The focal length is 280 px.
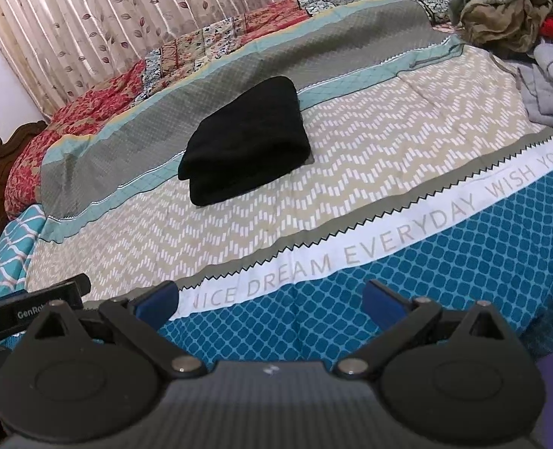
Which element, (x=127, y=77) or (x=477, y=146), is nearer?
(x=477, y=146)

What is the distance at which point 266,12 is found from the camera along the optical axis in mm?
911

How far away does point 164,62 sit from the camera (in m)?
0.949

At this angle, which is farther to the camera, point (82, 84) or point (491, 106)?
point (82, 84)

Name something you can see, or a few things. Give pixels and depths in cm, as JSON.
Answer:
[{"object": "sheet", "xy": [351, 313], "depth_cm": 22.5}]

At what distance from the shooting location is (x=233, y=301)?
0.290 metres

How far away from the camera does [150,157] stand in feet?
2.276

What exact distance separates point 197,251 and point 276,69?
19.79 inches

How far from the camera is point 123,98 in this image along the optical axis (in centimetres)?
95.2

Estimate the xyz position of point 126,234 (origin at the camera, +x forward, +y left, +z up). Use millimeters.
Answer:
(492, 289, -20)

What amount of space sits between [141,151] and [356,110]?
606 millimetres

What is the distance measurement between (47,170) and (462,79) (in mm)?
1218

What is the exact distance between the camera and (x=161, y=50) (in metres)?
0.962

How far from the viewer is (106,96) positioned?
1.000 m

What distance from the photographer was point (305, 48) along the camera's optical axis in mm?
597

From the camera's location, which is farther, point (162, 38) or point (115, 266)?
point (162, 38)

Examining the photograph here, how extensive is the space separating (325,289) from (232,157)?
0.227m

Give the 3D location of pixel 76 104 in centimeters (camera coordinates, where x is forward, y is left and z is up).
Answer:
(103.2, 97.4, 58.2)
